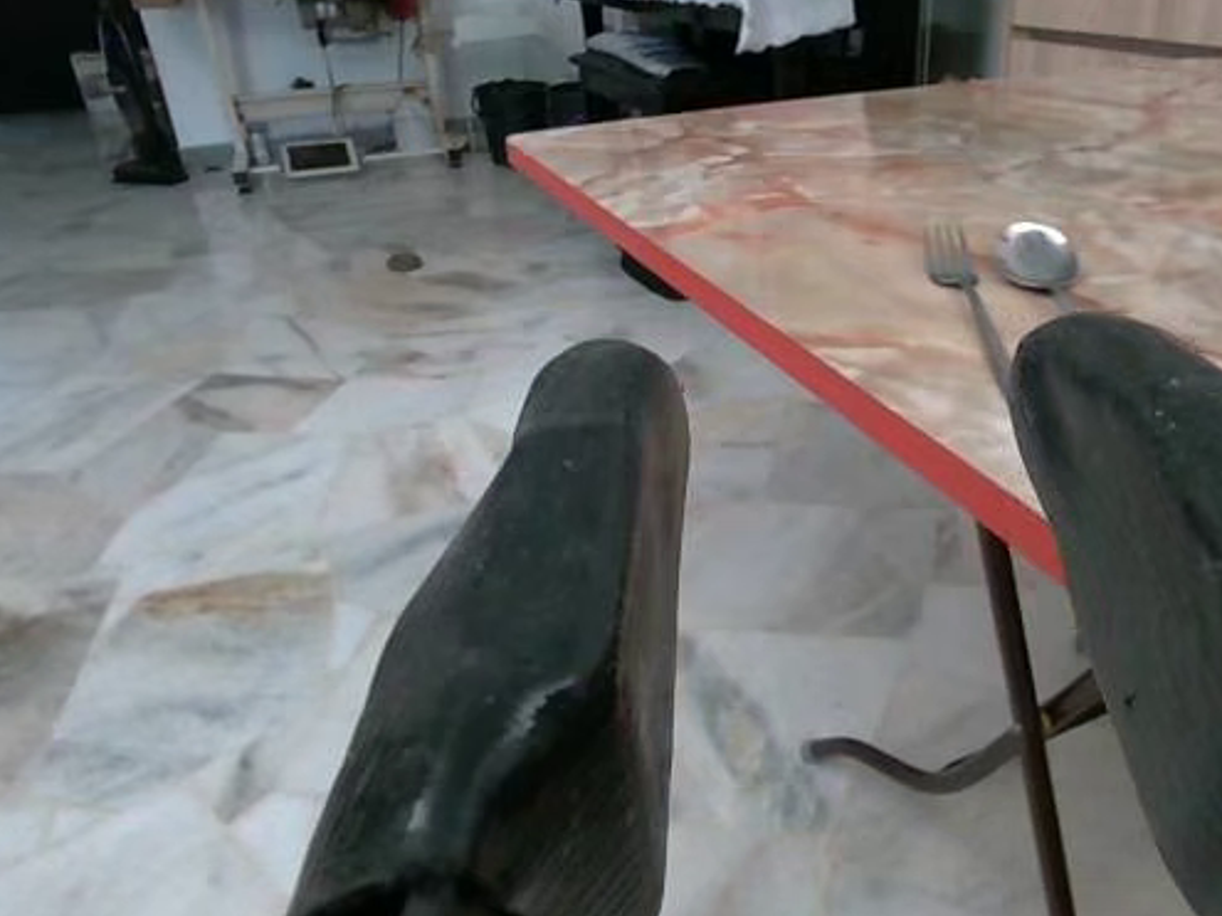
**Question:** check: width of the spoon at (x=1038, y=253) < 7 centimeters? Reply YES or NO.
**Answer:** YES

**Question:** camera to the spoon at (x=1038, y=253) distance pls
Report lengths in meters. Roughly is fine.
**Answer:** Depth: 0.48 meters.

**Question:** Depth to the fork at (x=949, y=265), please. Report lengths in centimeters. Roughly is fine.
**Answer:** That's 51 centimeters.

